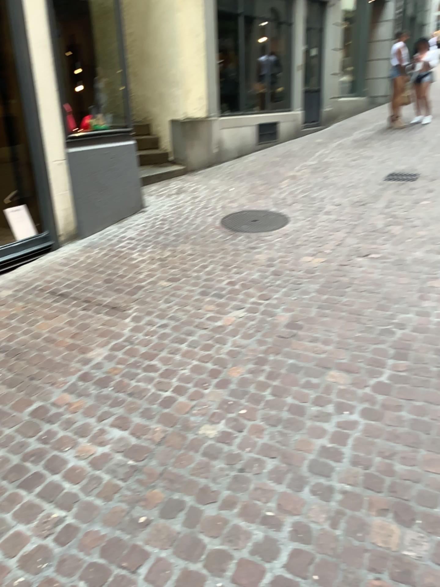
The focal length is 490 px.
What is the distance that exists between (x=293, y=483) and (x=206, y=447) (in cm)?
43

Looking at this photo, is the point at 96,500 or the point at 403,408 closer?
the point at 96,500

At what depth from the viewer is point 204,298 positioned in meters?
3.51

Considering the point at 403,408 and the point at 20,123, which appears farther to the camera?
the point at 20,123

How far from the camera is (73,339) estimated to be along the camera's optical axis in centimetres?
309

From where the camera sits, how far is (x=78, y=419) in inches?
93.9

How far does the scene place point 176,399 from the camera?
8.18ft

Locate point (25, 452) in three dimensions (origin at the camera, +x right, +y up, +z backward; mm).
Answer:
(-884, -750, -2213)

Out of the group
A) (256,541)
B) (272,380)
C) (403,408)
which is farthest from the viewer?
(272,380)

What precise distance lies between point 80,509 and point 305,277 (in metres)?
2.37

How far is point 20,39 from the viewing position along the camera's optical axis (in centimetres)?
412

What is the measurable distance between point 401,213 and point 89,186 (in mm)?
3148

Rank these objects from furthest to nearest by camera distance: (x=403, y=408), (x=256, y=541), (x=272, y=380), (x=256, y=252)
(x=256, y=252) → (x=272, y=380) → (x=403, y=408) → (x=256, y=541)

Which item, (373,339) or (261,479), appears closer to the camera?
(261,479)

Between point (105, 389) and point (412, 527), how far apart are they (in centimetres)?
159

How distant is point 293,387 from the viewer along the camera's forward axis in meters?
2.49

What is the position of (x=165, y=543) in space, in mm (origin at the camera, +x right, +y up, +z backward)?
(-193, -914, -1731)

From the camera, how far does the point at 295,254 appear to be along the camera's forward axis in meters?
4.16

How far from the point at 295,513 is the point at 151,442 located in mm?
736

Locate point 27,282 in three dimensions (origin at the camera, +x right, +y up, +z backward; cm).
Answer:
(-157, 4, -397)

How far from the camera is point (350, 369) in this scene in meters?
2.59

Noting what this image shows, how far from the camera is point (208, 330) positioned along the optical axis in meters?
3.09

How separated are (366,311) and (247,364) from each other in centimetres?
94
